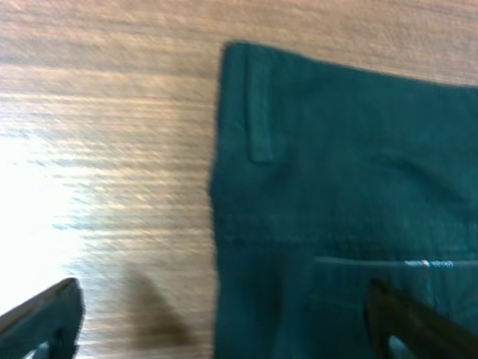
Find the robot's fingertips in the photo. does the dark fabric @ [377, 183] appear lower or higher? Higher
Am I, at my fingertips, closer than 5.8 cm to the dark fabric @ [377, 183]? No
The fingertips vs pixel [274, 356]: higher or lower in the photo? Higher
